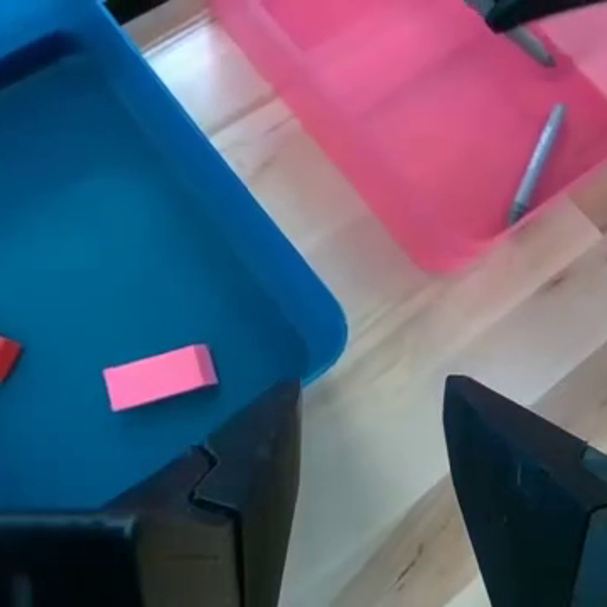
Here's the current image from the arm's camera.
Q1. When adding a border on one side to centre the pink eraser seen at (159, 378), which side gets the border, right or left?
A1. left

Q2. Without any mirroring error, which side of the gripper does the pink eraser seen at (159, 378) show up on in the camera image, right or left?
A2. left

